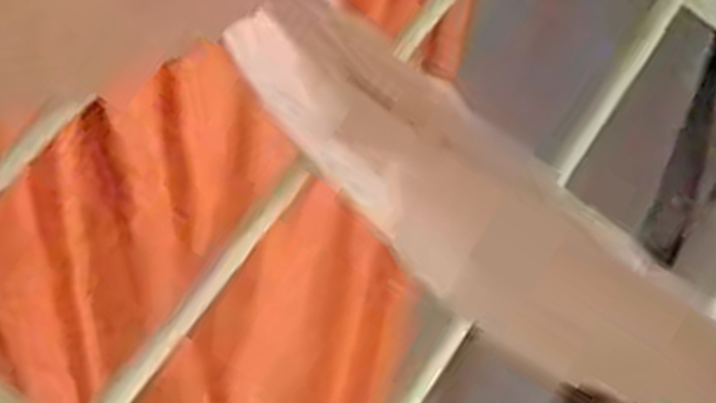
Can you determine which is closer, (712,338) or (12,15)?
(12,15)

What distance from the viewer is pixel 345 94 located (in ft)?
1.46

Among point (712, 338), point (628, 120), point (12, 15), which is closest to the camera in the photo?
point (12, 15)

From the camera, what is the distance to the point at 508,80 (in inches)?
34.47

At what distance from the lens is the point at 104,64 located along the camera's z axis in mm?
355

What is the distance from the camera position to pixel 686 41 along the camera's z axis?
841 millimetres

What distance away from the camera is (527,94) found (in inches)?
34.28

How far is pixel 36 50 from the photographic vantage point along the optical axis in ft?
1.14

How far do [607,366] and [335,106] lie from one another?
12.7 centimetres

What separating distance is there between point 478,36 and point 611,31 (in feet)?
0.29

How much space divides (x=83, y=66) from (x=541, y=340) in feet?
0.63

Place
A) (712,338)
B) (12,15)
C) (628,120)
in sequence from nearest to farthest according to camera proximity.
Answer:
(12,15) < (712,338) < (628,120)

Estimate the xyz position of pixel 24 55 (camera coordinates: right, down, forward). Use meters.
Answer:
(-0.080, -0.035, 0.346)

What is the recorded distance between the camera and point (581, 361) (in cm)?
46.9

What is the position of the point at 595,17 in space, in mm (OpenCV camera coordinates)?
(144, -112, 840)

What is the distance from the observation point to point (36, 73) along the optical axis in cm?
34.9

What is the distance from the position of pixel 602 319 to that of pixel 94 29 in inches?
8.10

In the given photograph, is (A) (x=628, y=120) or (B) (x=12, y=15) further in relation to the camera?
(A) (x=628, y=120)

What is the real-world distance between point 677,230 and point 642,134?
0.06 m

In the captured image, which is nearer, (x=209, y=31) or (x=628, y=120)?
(x=209, y=31)

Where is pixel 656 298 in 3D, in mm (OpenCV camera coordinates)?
(100, 33, 463)

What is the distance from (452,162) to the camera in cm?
46.2
